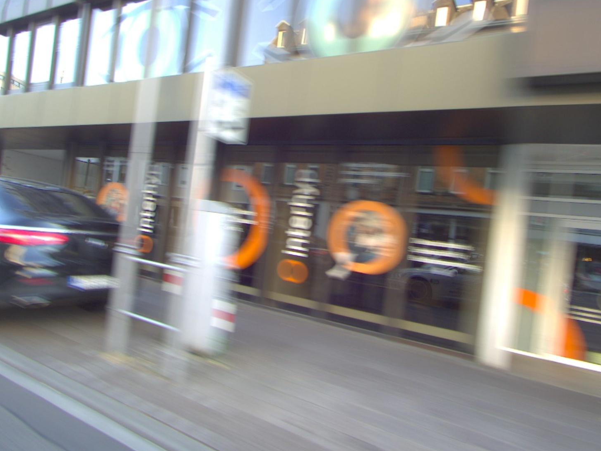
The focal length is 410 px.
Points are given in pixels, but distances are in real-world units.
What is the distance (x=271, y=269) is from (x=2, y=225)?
4479 mm

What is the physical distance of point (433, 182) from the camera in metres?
8.62

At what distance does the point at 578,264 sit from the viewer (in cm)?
1346

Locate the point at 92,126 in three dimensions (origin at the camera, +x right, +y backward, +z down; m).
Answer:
(-4.07, -7.92, -1.86)

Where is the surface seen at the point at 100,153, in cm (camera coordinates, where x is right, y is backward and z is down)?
(-493, -993, -171)

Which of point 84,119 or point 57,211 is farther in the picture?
point 84,119

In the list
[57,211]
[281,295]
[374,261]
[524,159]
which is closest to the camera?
[57,211]

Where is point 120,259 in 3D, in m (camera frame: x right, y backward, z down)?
(-1.81, -4.03, 0.33)

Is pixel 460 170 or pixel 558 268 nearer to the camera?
pixel 460 170

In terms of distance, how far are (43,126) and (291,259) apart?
5912mm

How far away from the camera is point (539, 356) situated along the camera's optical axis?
6621mm

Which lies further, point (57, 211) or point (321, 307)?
point (321, 307)

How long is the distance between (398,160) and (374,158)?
1.37ft

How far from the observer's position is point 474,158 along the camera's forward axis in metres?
6.53

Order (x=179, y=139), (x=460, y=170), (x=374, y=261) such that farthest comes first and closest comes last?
1. (x=179, y=139)
2. (x=374, y=261)
3. (x=460, y=170)

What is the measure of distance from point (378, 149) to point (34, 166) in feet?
44.3

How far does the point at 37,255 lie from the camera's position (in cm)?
417

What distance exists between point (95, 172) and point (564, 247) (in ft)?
36.1

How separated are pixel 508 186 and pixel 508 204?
240mm

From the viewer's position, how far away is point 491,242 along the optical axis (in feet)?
18.7

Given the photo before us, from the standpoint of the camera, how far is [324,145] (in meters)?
7.26

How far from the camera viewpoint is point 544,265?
673cm

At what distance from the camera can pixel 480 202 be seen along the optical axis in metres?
5.93
